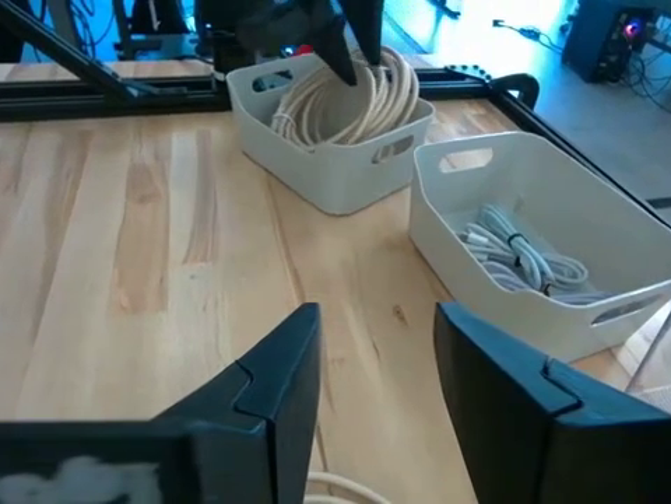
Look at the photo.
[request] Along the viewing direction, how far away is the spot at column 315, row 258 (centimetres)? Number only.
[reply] 39.3
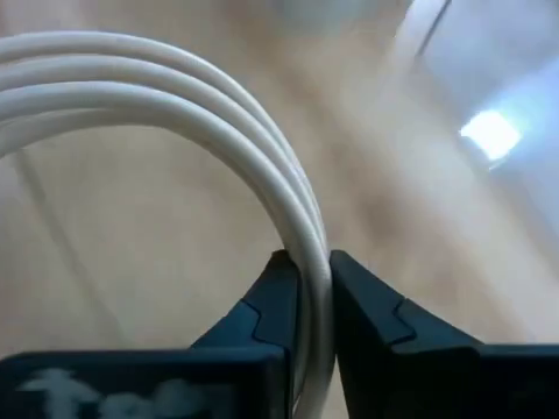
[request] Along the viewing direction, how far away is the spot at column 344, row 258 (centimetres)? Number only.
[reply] 10.3
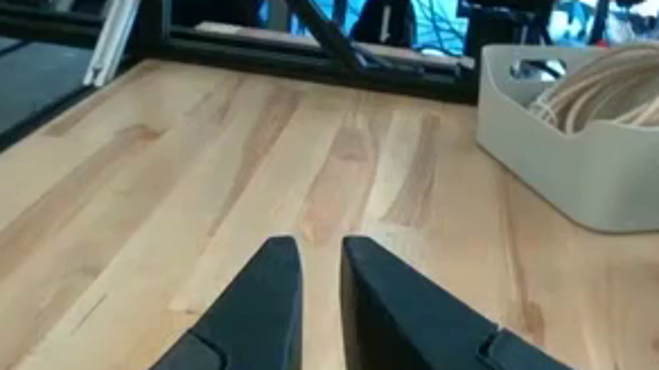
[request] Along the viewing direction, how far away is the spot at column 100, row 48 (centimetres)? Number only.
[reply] 70.3
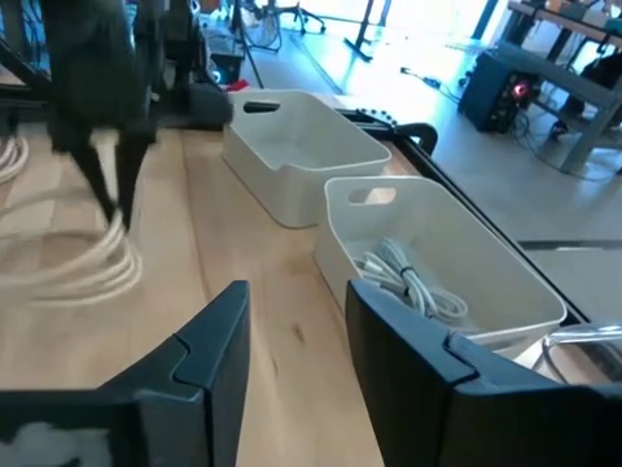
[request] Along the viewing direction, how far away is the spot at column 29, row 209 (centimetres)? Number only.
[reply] 39.0
